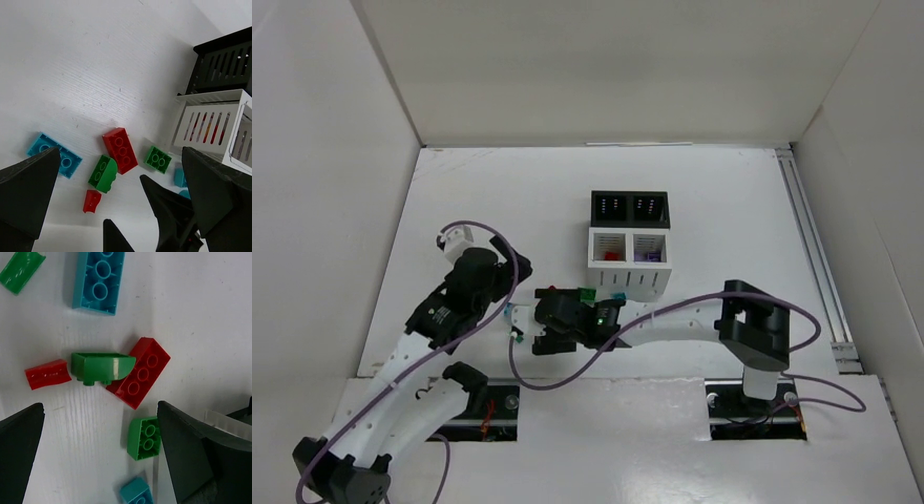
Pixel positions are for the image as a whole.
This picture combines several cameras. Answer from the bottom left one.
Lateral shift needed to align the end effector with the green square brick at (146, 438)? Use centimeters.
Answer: It's 4.6 cm right.
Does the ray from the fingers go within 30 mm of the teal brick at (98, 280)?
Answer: no
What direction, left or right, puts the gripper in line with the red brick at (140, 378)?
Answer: That's right.
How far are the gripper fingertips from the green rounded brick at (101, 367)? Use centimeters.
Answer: 3.2 cm away.
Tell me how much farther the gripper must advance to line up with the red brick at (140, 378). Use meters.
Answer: About 0.049 m.
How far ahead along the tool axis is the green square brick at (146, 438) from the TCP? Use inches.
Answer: About 0.5 in.
